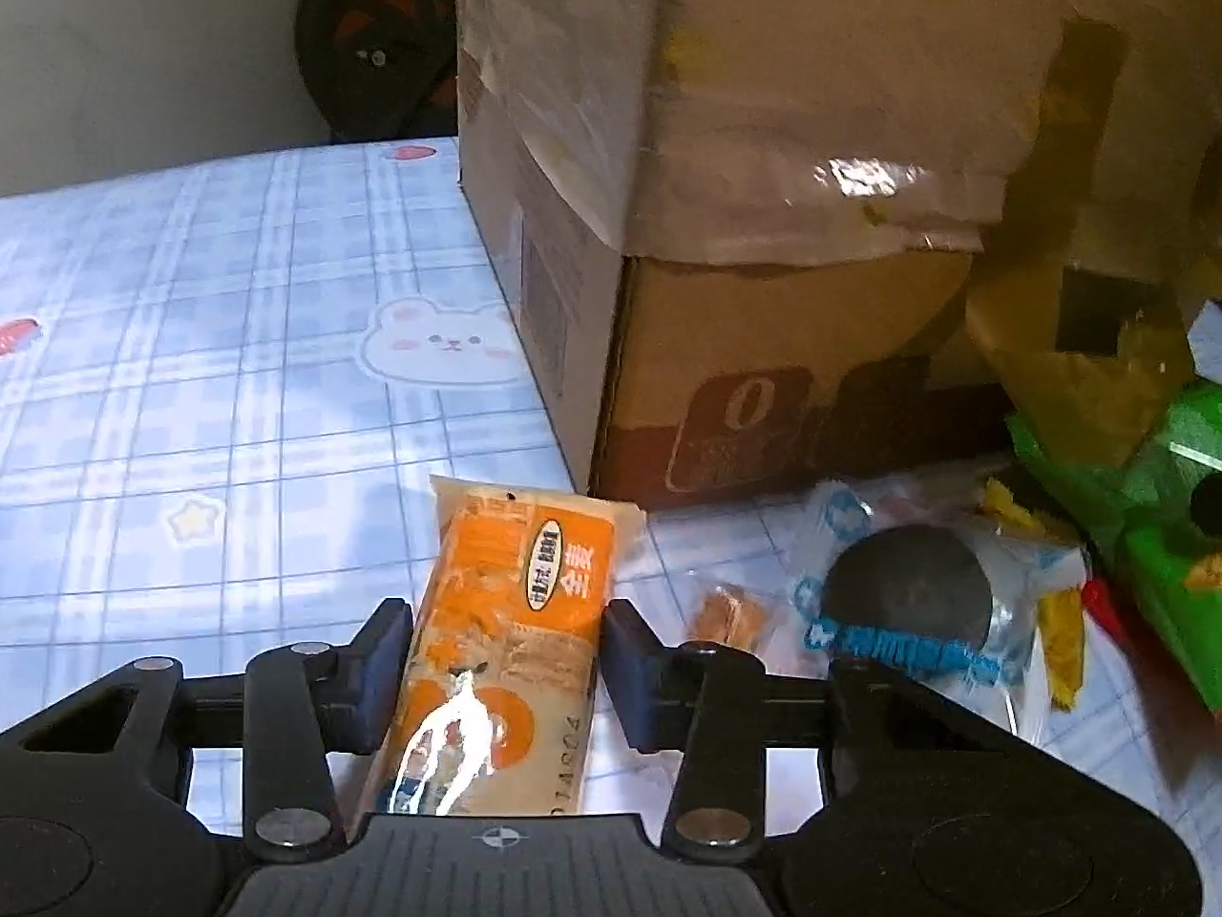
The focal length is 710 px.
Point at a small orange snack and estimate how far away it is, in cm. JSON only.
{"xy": [494, 713], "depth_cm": 12.1}
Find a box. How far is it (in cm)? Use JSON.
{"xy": [849, 117], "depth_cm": 11.8}
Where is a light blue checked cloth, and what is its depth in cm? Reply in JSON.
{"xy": [112, 424], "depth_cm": 22.3}
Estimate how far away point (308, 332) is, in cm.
26.0
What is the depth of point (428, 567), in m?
0.19
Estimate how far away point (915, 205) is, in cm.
13.7
